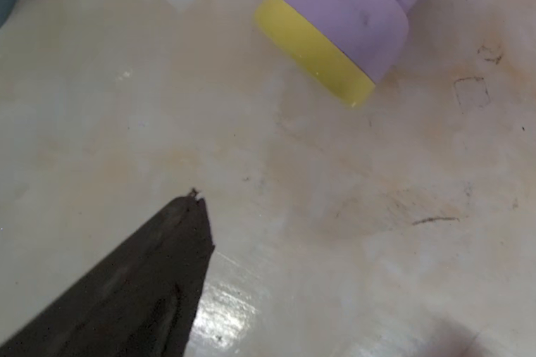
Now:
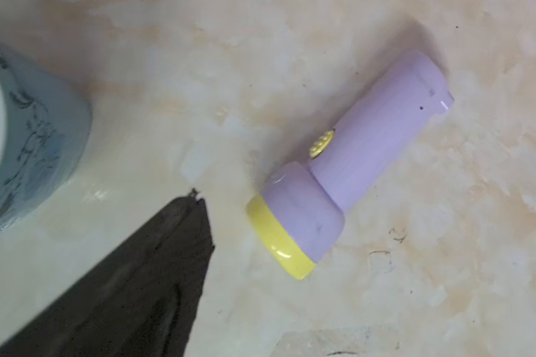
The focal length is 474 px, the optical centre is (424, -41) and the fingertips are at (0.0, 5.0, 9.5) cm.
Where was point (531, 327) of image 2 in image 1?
out of view
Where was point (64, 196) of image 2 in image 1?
[0, 46]
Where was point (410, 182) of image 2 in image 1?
out of view
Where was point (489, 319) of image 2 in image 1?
out of view
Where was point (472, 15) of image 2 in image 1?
out of view
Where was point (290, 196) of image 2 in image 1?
out of view
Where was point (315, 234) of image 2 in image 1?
[365, 29]
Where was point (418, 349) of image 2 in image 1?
out of view
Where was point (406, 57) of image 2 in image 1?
out of view
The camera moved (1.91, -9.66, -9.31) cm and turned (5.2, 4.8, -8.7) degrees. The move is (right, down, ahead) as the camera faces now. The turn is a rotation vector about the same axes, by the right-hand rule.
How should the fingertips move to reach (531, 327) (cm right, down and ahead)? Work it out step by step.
Same point in image 1: out of view, so can't triangulate
Depth by eye ≈ 27.6 cm
Right of the camera ≈ 6.3 cm
Down from the camera ≈ 20.2 cm
From the fingertips = (right, down, depth) − fingertips = (6.3, 20.2, 27.6) − (0.0, 5.0, 9.5) = (6.3, 15.2, 18.1) cm
Would closing now pinch that exact spot? no
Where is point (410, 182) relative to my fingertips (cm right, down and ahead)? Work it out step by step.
Same point in image 1: out of view, so can't triangulate
Depth by eye ≈ 28.5 cm
Right of the camera ≈ -0.8 cm
Down from the camera ≈ 12.6 cm
From the fingertips = (right, down, depth) − fingertips = (-0.8, 12.6, 28.5) − (0.0, 5.0, 9.5) = (-0.8, 7.6, 19.0) cm
Would closing now pinch that exact spot? no
